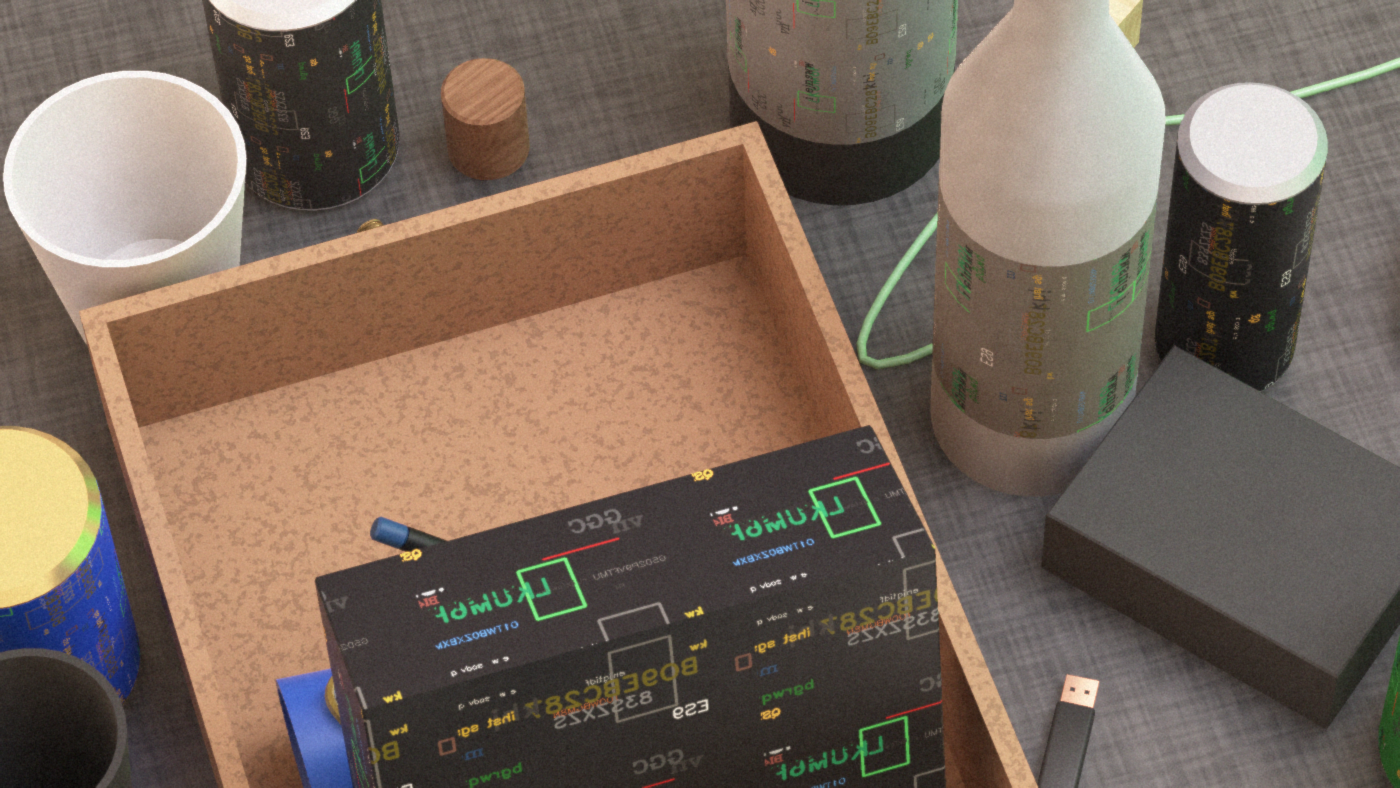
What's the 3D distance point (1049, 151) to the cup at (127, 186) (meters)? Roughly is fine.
That's roughly 0.4 metres.
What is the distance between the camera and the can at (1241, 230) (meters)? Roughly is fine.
Roughly 1.5 metres.
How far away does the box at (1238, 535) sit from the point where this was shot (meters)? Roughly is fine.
1.6 metres from the camera.
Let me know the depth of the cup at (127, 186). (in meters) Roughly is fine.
1.7 metres, roughly.
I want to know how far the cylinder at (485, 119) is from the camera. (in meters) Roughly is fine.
About 1.7 metres from the camera.
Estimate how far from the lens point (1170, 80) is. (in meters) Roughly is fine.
Somewhere near 1.7 metres.
